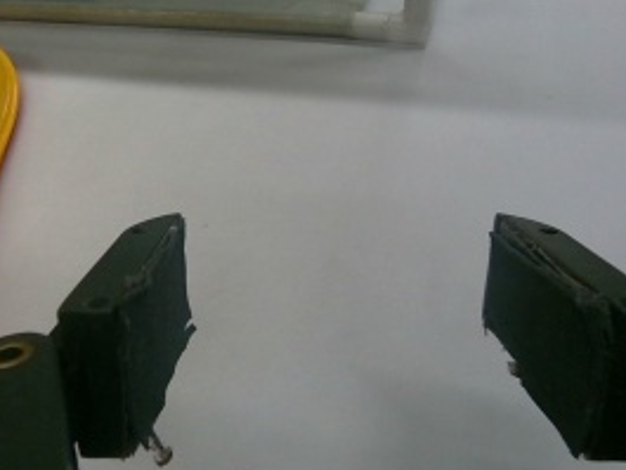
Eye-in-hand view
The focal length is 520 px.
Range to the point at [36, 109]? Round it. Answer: roughly 22cm
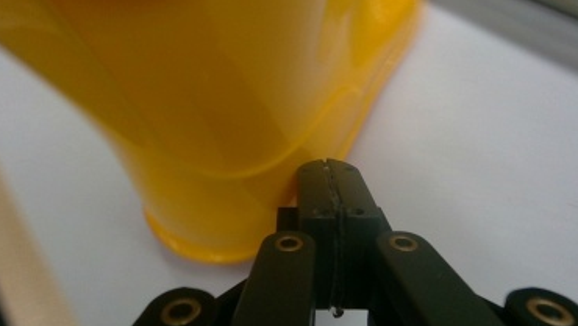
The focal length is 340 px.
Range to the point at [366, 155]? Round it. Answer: roughly 15cm
